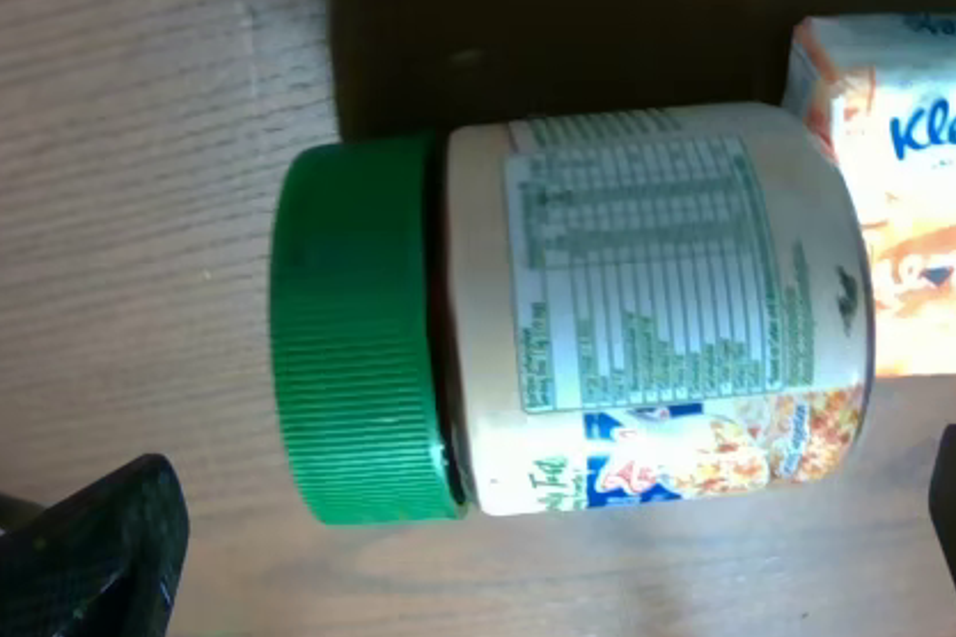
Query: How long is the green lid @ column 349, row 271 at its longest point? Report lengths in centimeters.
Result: 5.8 cm
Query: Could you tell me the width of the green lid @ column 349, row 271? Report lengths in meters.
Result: 0.022 m
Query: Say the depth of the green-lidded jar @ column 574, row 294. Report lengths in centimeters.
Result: 10.0 cm
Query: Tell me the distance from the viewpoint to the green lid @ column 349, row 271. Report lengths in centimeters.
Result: 10.4 cm
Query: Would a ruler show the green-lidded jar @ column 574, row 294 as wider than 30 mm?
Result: yes
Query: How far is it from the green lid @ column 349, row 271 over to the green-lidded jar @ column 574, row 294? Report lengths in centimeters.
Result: 3.1 cm
